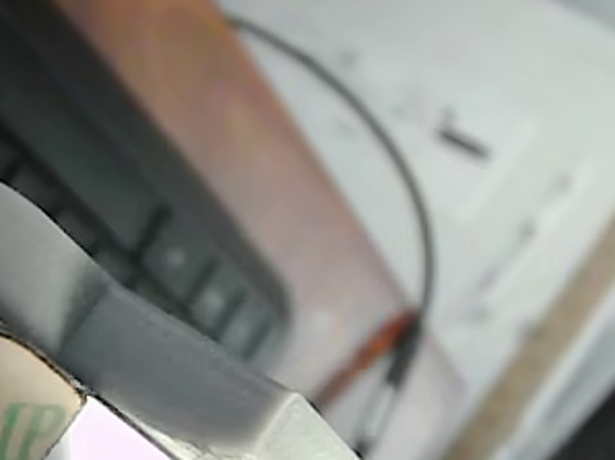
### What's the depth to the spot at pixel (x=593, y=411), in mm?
That's 2159 millimeters.

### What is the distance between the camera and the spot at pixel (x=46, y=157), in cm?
Roughly 57.6 centimeters.

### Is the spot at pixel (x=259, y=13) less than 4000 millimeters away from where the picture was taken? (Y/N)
Y

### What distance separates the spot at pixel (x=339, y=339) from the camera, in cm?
That's 86.9 centimeters.

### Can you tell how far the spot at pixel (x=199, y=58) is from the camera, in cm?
The depth is 64.5 centimeters.

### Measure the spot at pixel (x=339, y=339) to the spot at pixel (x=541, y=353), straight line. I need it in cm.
Straight line: 77.6 centimeters.

